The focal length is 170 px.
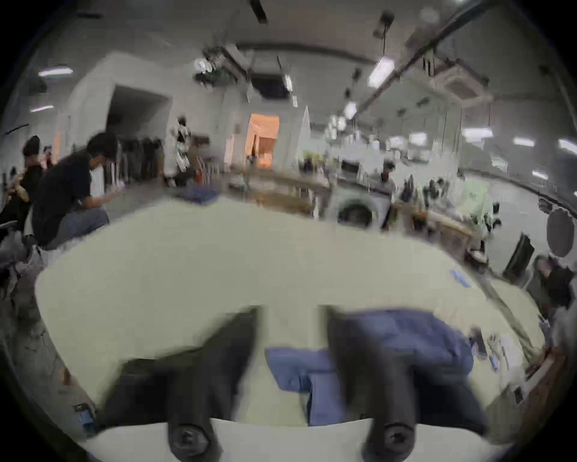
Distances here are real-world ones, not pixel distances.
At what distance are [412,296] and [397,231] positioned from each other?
3491mm

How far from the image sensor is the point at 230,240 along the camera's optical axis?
24.27 inches

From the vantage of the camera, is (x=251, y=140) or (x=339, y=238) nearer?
(x=339, y=238)

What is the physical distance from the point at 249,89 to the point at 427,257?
723.7 centimetres

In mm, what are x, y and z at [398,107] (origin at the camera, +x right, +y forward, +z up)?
(5507, 5952, 6262)

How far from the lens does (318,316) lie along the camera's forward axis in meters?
0.39

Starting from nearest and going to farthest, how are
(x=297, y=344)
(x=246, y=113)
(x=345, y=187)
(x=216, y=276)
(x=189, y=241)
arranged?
(x=297, y=344) < (x=216, y=276) < (x=189, y=241) < (x=345, y=187) < (x=246, y=113)

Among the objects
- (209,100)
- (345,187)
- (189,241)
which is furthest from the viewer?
(209,100)

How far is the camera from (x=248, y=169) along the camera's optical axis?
1.55 metres

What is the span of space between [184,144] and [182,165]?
47.1 cm

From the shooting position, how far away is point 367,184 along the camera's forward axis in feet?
4.66

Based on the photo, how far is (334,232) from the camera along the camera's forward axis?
0.91 m

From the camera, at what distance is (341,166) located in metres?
7.95

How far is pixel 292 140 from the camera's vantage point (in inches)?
223.65

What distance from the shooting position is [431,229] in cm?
347.3

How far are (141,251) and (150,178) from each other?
4.46 meters

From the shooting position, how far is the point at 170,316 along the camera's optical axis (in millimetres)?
282

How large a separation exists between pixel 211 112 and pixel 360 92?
22.331 ft

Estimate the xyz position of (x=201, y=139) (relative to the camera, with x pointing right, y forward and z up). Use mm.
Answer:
(-2635, 4267, 2783)

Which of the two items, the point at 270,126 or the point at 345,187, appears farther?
the point at 270,126

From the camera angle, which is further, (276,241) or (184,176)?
(184,176)

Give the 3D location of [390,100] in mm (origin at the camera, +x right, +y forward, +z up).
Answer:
(4871, 5650, 6312)

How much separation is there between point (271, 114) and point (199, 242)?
648.6 cm
